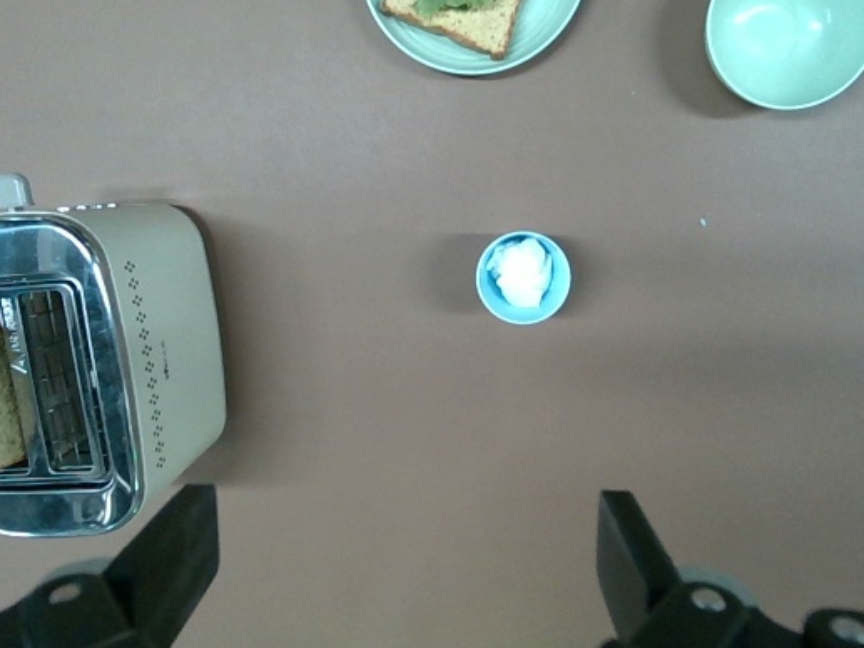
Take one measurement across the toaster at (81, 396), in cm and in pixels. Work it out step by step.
Actual size: about 25.3 cm
Endpoints: (50, 209), (104, 532)
Size in pixels = sqrt((104 - 50)^2 + (532 - 209)^2) = 327 px
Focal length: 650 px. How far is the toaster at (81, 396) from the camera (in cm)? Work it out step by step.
Distance = focal length * actual size / size in pixels = 650 * 25.3 / 327 = 50.3 cm
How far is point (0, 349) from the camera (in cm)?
47.8
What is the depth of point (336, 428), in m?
0.651
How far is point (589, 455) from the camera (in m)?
0.635
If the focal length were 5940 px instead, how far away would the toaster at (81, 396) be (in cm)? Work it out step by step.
Distance = focal length * actual size / size in pixels = 5940 * 25.3 / 327 = 459.6 cm
